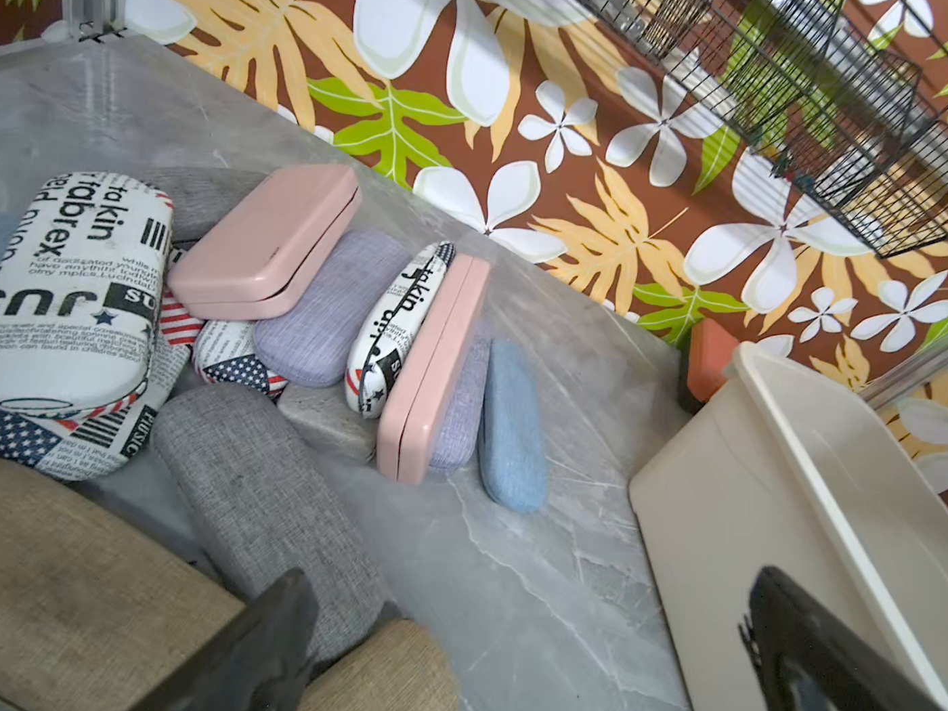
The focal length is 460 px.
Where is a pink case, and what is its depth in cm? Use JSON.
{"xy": [246, 271], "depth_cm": 26.9}
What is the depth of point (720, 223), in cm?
64.1
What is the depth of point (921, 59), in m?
0.506
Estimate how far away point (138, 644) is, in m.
0.184
